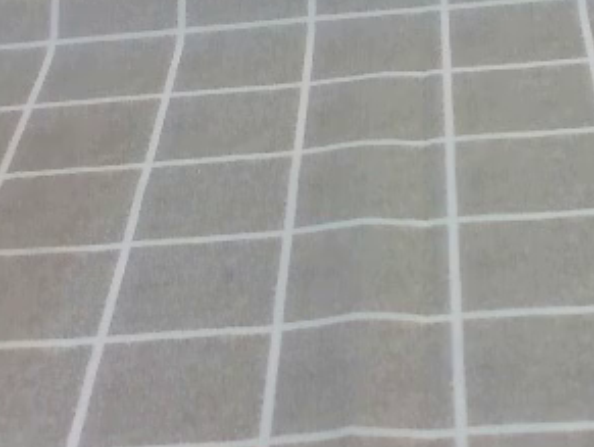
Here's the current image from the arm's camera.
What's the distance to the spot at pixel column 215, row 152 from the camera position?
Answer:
Its depth is about 40.6 centimetres.
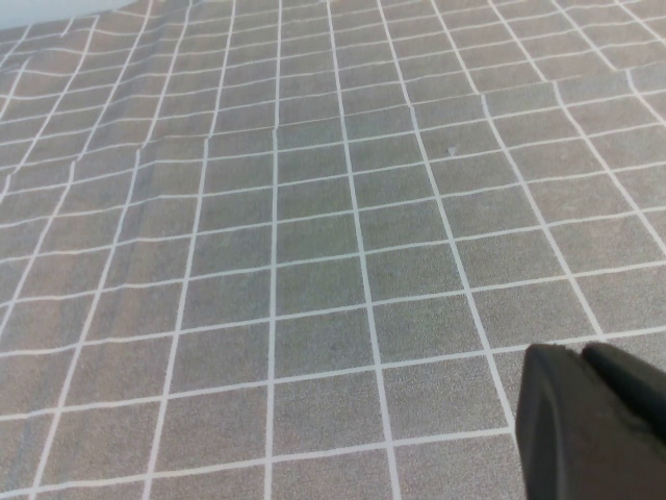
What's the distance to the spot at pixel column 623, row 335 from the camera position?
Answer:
Its depth is about 27.3 centimetres.
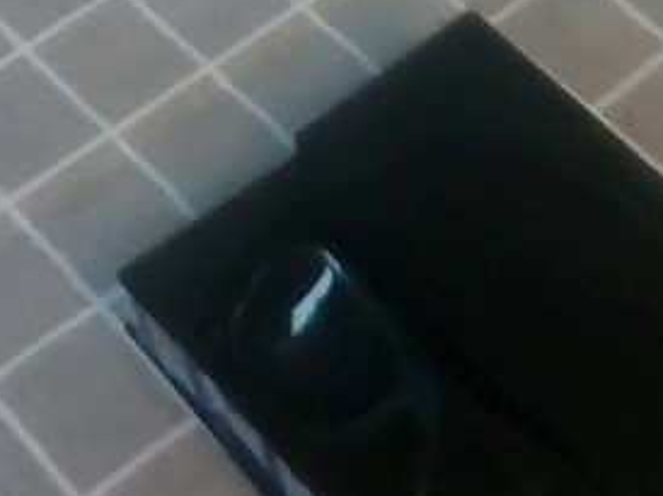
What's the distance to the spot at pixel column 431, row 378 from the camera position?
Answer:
Its depth is about 36.6 centimetres.
